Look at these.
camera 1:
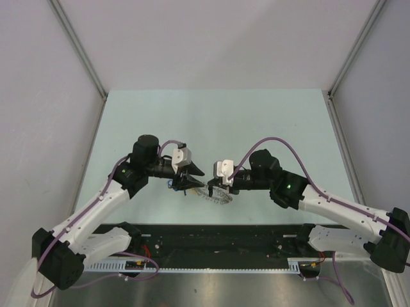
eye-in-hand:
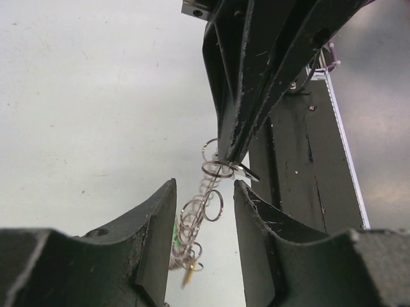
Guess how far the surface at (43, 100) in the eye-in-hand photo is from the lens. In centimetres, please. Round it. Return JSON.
{"answer_cm": 43}
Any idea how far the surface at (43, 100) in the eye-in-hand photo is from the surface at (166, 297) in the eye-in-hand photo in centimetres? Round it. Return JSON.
{"answer_cm": 38}
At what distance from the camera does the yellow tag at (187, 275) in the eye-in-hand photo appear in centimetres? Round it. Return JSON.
{"answer_cm": 32}
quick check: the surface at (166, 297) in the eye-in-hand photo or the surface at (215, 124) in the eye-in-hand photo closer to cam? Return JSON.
{"answer": "surface at (166, 297) in the eye-in-hand photo"}
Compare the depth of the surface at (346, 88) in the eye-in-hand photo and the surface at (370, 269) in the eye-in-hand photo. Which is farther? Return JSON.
{"answer": "surface at (346, 88) in the eye-in-hand photo"}
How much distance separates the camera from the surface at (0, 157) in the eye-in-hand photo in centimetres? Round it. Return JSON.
{"answer_cm": 38}
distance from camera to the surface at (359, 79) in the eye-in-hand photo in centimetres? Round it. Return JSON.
{"answer_cm": 48}
